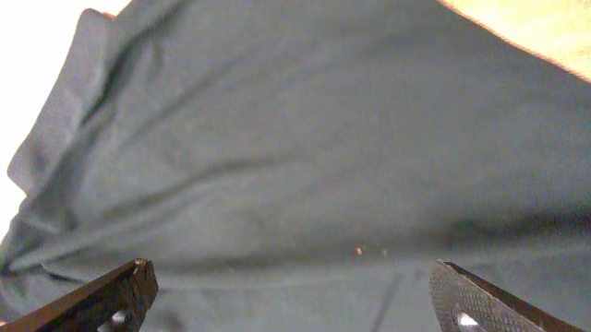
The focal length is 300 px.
(1) Range to pixel (489, 88)?
Solution: Depth: 8.8 inches.
(2) How far apart are pixel (354, 217) and pixel (54, 147) in real space, point to point?
Solution: It's about 11.8 inches.
(3) So which is further, pixel (145, 103) or pixel (65, 306)?
Solution: Farther: pixel (145, 103)
(4) Given pixel (54, 147) and pixel (354, 217), return the one farther from the camera.
Solution: Farther: pixel (54, 147)
(5) Along the viewing direction, how far away is pixel (68, 171)?
Solution: Around 11.6 inches.
(6) Estimate the distance that separates pixel (145, 103) and pixel (68, 171).
Solution: Approximately 4.2 inches.
(7) Range to pixel (179, 286)?
Solution: About 10.6 inches.
